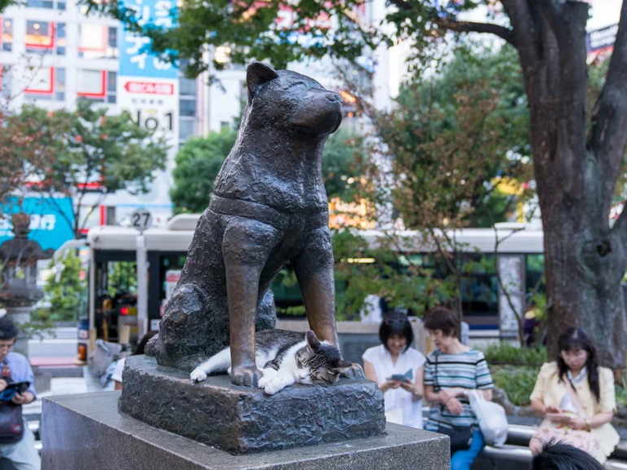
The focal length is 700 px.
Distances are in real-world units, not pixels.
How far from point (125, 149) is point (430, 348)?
16.4 meters

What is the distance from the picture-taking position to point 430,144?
9.98 meters

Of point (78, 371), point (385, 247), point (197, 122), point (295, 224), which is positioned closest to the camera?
point (295, 224)

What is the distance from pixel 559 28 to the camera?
7.42 m

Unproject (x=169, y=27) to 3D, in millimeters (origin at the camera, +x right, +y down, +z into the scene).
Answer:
(-2132, -3074, 10356)

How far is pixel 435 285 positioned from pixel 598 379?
517 cm

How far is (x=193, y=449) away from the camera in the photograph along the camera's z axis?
242 cm

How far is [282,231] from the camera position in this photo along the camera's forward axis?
2700 millimetres

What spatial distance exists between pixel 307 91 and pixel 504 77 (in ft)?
29.8

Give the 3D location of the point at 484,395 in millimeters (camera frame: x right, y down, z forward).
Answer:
(1164, 1094, 4853)

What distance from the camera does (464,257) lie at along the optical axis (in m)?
12.3

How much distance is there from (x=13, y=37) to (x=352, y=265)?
22046mm

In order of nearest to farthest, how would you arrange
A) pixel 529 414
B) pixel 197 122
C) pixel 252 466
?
pixel 252 466
pixel 529 414
pixel 197 122

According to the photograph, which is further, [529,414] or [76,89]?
[76,89]

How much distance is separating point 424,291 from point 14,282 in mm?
6602

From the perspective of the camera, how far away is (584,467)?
7.63ft

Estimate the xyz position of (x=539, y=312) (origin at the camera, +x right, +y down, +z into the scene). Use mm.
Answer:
(3701, 1267, 11721)

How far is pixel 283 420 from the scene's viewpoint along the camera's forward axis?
2428 millimetres

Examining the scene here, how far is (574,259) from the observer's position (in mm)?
7616

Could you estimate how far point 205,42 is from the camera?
963cm

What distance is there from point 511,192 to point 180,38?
36.9ft

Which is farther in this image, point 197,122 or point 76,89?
point 197,122

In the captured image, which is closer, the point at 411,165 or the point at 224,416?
the point at 224,416
